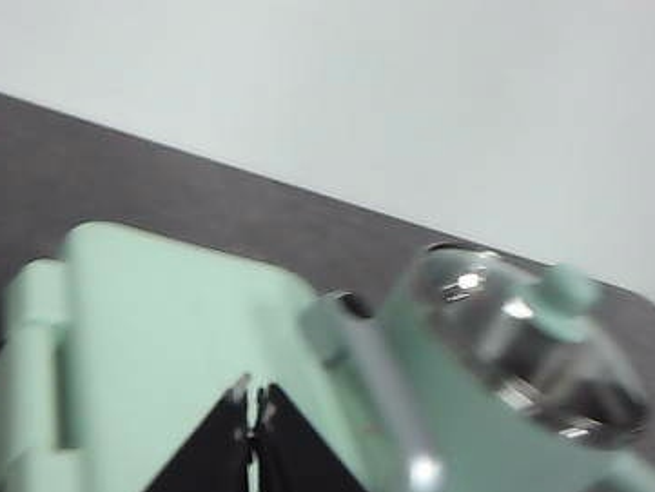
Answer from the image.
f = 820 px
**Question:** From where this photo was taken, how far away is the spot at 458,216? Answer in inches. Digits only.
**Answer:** 39.7

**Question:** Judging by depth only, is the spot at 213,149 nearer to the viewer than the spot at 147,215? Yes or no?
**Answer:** No

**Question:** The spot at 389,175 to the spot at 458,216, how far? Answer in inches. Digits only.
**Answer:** 4.8

